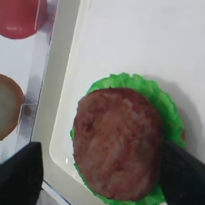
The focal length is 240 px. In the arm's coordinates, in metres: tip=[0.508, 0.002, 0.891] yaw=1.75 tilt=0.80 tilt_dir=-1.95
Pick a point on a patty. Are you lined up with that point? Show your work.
Patty: at (117, 142)
Where the gripper would land if lowered straight down: (147, 147)
Offset right in the image: about -0.020 m
Offset up in the image: about 0.002 m
Image right, in the arm's axes = (cos(yaw), sin(yaw)) = (cos(1.75), sin(1.75)) = (-0.178, 0.984)
Image up, in the arm's axes = (-sin(yaw), cos(yaw)) = (-0.984, -0.178)
Move = offset right * image right + offset up * image up = -0.020 * (-0.178, 0.984) + 0.002 * (-0.984, -0.178) = (0.002, -0.020) m
New position = tip + move = (0.508, 0.002) + (0.002, -0.020) = (0.510, -0.018) m
Distance to move = sqrt(0.002^2 + (-0.020)^2) = 0.02010 m
Lined up (within 0.02 m)? 0.02010 >= 0.02, so no
